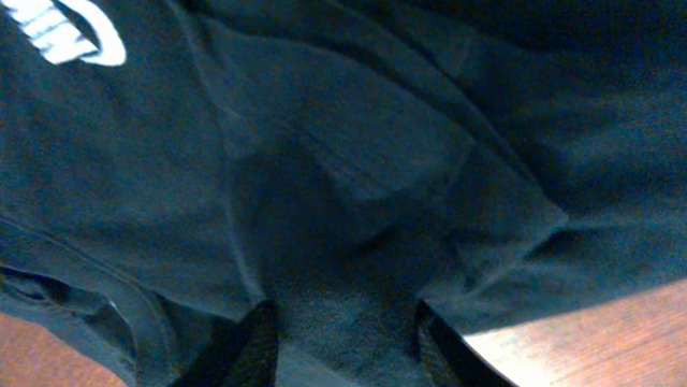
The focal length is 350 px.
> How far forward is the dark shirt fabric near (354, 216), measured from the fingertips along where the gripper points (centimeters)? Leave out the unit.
2.1
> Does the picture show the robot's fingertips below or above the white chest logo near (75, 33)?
below
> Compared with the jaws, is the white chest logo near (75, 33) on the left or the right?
left
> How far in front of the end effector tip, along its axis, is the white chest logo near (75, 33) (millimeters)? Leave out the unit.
33
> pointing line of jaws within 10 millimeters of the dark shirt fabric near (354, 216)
no
